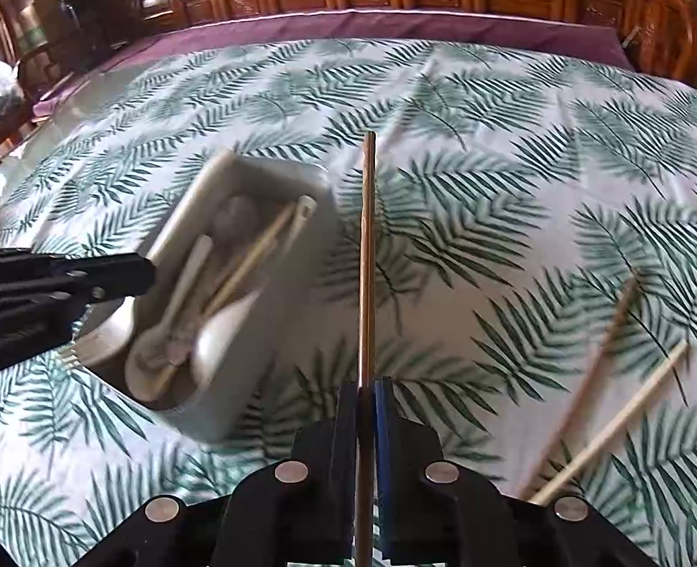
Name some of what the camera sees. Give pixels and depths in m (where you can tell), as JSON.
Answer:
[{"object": "brown wooden chopstick", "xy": [365, 266]}, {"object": "table", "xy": [458, 171], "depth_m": 0.357}, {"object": "tray", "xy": [300, 184], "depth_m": 0.322}]

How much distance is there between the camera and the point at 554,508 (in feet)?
0.21

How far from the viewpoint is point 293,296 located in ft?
0.91

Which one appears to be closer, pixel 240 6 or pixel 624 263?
pixel 624 263

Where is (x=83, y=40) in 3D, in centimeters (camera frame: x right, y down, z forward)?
(-115.2, -104.3, 128.4)

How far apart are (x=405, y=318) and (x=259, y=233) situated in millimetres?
145

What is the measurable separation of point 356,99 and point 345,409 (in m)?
0.44

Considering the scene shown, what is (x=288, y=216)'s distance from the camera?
0.34 m

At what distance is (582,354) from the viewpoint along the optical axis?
235mm

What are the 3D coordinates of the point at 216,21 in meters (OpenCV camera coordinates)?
(-0.517, -1.008, 1.307)

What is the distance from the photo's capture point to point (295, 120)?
454 mm

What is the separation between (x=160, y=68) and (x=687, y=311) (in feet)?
3.02

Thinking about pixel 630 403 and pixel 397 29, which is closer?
pixel 630 403

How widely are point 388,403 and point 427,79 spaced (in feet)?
1.57

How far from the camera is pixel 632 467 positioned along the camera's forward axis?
0.604 feet

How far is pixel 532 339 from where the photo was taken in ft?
0.81

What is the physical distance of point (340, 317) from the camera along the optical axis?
0.28 m

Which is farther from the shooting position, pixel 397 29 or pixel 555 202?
pixel 397 29
